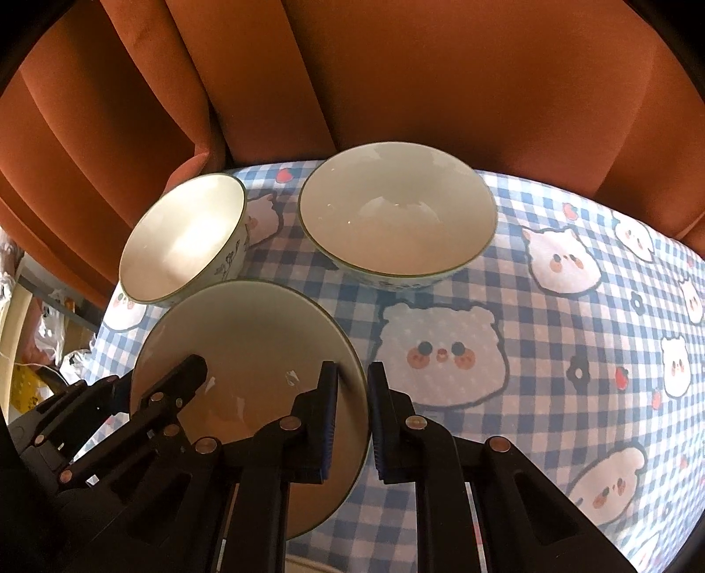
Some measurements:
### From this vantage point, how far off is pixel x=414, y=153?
7.1 in

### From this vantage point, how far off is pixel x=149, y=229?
7.4 in

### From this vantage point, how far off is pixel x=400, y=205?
7.8 in

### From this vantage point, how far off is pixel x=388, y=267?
7.4 in

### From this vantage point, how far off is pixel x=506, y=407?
6.2 in

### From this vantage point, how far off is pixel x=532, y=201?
9.3 in

